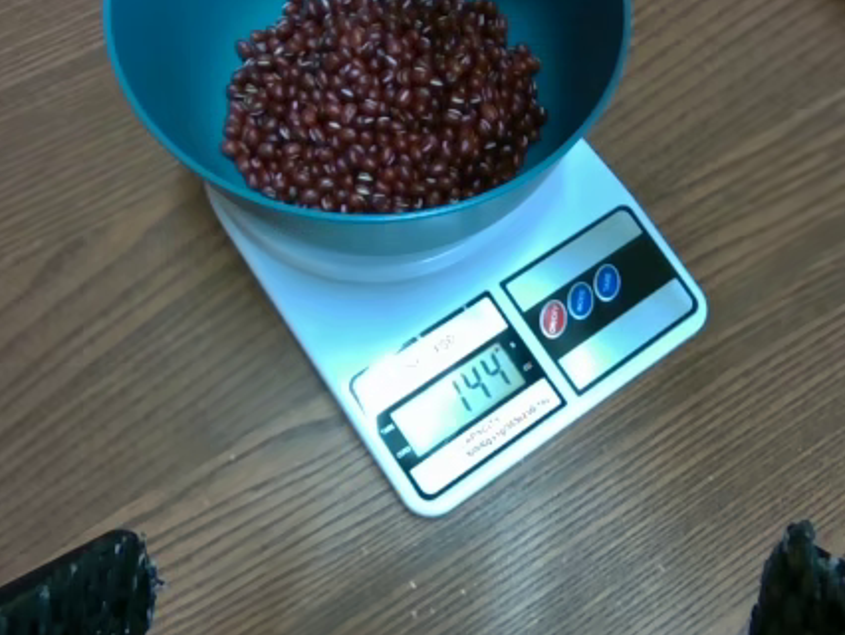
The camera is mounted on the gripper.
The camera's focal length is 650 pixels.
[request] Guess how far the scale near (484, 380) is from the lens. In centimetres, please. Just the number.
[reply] 25.5
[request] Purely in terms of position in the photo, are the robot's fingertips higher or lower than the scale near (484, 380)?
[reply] lower
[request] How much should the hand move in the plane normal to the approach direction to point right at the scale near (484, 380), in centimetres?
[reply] right: 0.8 / down: 5.3
